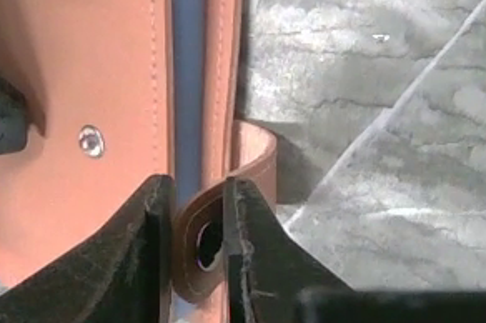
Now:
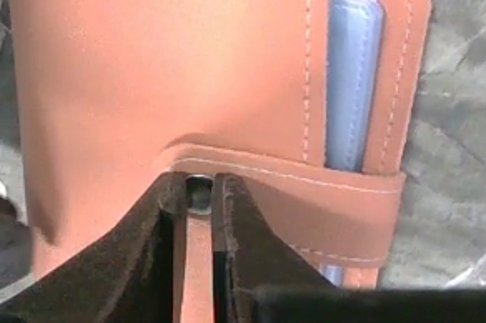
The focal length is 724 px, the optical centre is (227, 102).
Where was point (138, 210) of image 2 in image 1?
moved
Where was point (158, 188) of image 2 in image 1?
moved
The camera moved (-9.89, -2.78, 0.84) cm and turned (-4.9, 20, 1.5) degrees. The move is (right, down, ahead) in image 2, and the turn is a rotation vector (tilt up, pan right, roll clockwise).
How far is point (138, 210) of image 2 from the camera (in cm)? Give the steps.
In image 1: it moved, so can't triangulate
Depth by eye: about 12.7 cm
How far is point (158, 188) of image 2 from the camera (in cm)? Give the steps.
In image 1: it moved, so can't triangulate
Depth by eye: about 14.1 cm
